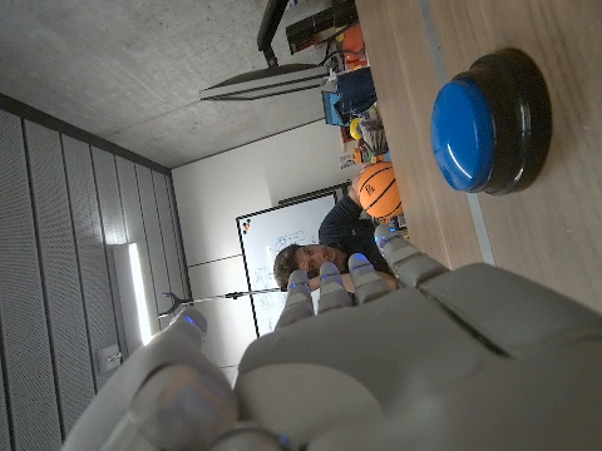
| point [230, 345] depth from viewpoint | 95 in. |
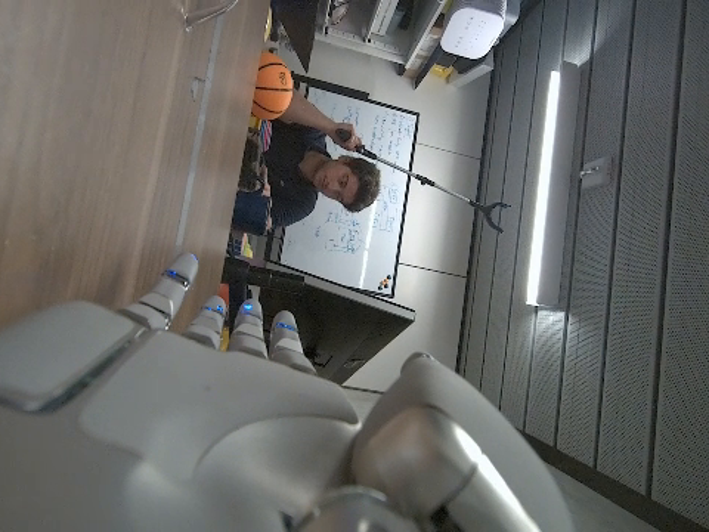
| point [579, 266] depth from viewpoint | 69 in. |
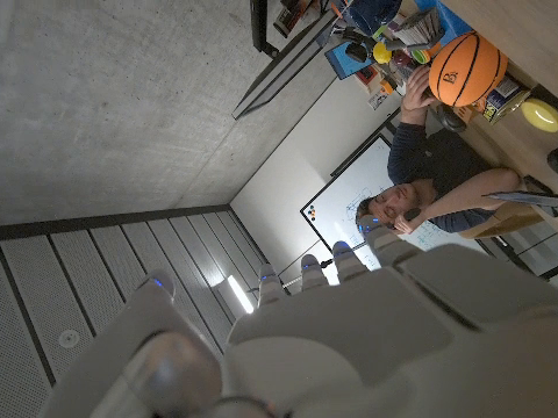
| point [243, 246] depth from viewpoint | 98 in. |
